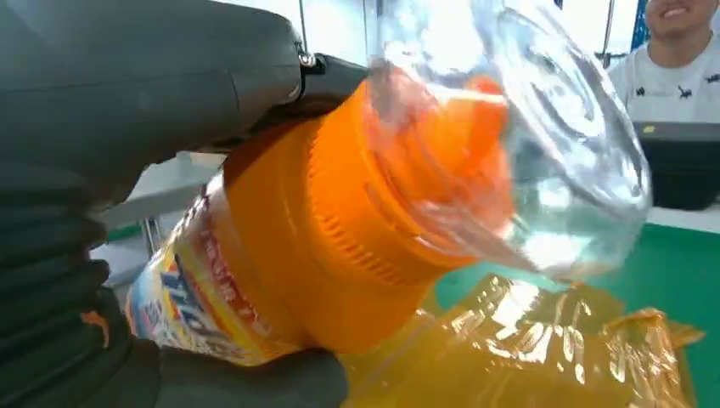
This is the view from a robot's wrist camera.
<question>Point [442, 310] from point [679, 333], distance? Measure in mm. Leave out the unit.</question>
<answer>184</answer>
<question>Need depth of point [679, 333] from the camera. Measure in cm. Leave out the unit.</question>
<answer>28.3</answer>
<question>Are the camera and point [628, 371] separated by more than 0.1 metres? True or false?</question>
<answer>true</answer>
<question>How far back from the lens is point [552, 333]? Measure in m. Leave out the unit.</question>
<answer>0.291</answer>
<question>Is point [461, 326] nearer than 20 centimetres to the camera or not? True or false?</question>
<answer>false</answer>
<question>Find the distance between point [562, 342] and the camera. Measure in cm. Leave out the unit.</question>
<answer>28.0</answer>
